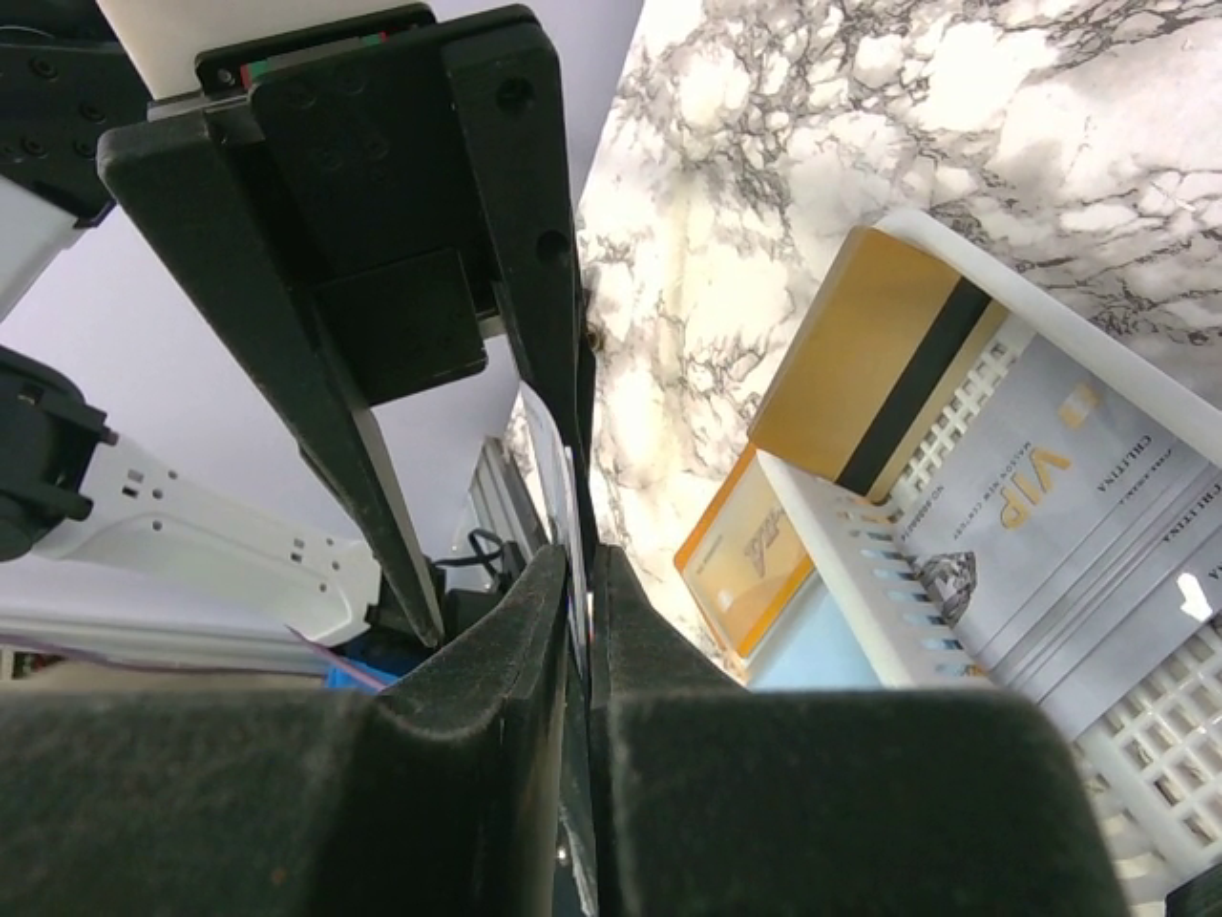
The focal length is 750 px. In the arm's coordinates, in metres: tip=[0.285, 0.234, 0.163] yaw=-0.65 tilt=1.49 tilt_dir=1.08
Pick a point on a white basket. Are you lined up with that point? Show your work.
White basket: at (1152, 755)
Where the gripper would land, going straight down: (1040, 646)
Error right in the image ≈ 0.014 m
Error up in the image ≈ -0.030 m
Image right, in the arm's axes = (cos(yaw), sin(yaw)) = (cos(-0.65), sin(-0.65)) = (0.796, -0.605)
Image up, in the arm's axes = (-sin(yaw), cos(yaw)) = (0.605, 0.796)
Move = error right × image right + error up × image up = 0.014 × (0.796, -0.605) + (-0.030) × (0.605, 0.796) = (-0.007, -0.032) m
Target = tip + move = (0.285, 0.234) + (-0.007, -0.032) = (0.278, 0.202) m
Distance to move = √((-0.007)² + (-0.032)²) = 0.033 m
Lined up (within 0.02 m)? 0.033 ≥ 0.02, so no
